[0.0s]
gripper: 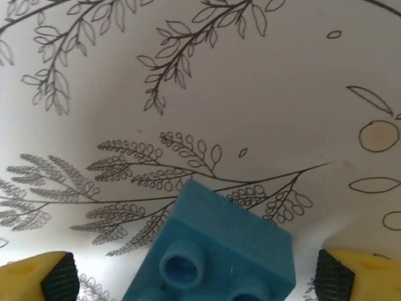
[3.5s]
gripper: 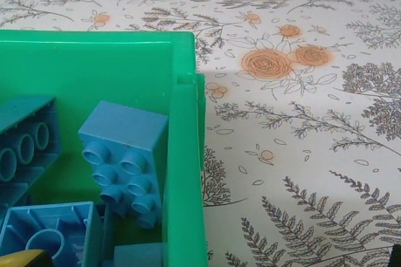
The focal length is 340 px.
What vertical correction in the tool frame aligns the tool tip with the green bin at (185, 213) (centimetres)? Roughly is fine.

up: 1 cm

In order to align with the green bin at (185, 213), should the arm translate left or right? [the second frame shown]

left

